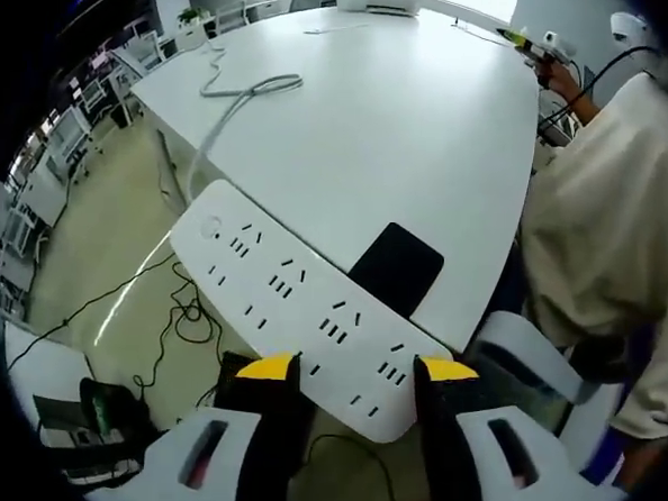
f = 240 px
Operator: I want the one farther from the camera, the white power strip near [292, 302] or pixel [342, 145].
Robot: pixel [342, 145]
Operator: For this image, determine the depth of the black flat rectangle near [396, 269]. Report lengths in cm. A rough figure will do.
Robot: 16
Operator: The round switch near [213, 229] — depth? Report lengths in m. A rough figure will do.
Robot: 0.16
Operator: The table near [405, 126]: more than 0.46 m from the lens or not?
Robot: no
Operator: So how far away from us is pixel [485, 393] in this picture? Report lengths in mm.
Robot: 63
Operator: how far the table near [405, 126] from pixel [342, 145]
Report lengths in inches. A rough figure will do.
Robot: 3
